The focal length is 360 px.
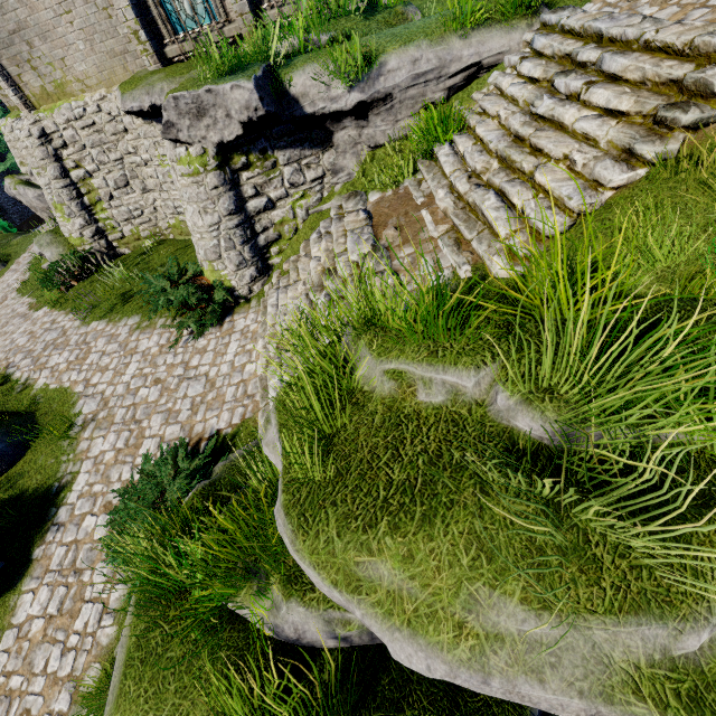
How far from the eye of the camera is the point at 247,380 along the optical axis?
24.0 feet

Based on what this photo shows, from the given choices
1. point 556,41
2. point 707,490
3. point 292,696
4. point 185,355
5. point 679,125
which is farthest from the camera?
point 185,355

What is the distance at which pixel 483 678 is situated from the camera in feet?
5.75

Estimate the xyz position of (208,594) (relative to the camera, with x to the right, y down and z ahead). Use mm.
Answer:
(-1287, 2040, 3086)

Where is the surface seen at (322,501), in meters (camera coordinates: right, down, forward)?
(-0.23, 0.93, 2.31)

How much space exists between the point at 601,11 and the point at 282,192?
21.0ft

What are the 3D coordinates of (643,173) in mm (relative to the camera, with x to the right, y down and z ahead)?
(3127, -2013, 3916)

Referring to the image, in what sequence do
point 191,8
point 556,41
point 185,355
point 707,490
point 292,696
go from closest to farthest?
point 707,490, point 292,696, point 556,41, point 185,355, point 191,8

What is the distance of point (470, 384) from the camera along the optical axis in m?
2.38

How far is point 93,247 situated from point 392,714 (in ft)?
53.2

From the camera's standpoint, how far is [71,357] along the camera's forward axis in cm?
963

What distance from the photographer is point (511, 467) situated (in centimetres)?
204

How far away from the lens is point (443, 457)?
2.18 meters

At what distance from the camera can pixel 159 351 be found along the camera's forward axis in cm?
891

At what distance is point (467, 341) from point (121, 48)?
1399 centimetres

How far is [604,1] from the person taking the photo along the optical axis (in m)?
5.59

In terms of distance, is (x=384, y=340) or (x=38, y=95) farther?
(x=38, y=95)

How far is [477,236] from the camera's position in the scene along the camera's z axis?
512 centimetres

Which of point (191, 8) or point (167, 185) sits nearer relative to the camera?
point (191, 8)

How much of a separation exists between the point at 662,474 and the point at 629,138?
13.3ft

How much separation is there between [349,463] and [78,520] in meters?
6.90

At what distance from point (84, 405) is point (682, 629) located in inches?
409

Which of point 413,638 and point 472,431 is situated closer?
point 413,638
